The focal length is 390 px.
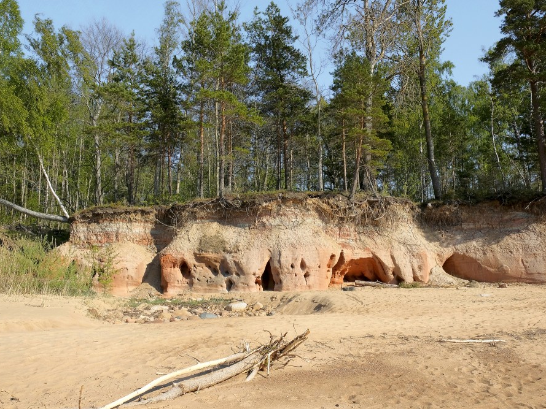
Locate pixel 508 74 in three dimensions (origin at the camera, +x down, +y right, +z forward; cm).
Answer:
(-563, 1016, 1652)

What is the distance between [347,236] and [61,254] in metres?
12.2

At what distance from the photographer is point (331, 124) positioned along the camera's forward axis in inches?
833

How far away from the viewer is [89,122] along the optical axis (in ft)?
80.0

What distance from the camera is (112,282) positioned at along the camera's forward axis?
15.9m

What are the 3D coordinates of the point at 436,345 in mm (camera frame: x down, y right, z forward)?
(2494, 2887, 6774)

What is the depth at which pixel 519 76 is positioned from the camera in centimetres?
1612

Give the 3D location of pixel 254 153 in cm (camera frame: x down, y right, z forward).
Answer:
(-371, -133, 2804)

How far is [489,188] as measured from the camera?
83.1 feet

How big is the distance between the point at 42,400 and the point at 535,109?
1920 centimetres

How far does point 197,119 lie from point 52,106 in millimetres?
7848

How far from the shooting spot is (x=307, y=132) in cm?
2208

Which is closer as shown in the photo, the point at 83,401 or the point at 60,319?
the point at 83,401

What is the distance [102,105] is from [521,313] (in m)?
23.4

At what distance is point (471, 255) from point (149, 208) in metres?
14.3

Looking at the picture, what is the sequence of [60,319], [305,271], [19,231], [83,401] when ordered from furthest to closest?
[19,231]
[305,271]
[60,319]
[83,401]

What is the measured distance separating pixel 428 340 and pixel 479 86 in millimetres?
26168

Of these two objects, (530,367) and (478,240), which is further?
(478,240)

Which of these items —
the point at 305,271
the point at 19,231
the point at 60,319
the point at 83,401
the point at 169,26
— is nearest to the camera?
the point at 83,401

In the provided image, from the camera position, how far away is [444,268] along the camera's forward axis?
1688 centimetres

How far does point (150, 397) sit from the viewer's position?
192 inches

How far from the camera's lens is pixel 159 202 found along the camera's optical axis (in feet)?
67.3

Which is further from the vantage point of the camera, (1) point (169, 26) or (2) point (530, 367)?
(1) point (169, 26)
